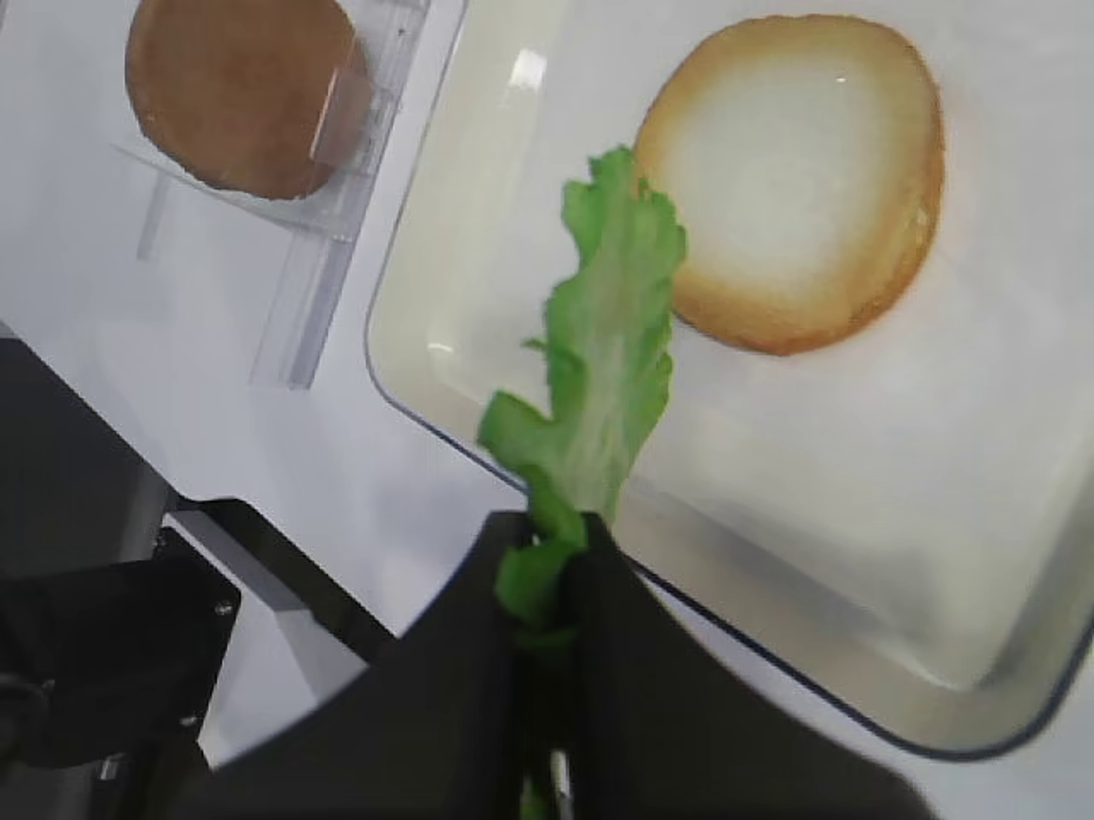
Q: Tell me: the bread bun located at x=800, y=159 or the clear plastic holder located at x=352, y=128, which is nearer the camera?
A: the bread bun
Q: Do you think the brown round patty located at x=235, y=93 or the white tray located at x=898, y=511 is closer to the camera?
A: the white tray
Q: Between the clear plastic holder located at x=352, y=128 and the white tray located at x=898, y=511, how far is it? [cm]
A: about 26.6 cm
